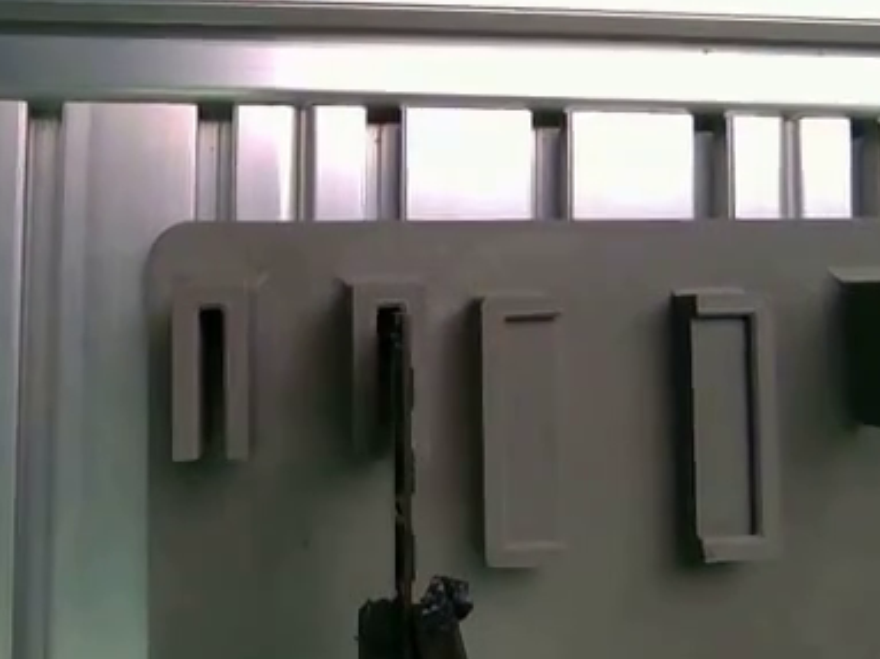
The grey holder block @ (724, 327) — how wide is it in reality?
approx. 20 millimetres

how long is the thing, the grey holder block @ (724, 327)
approx. 59 millimetres

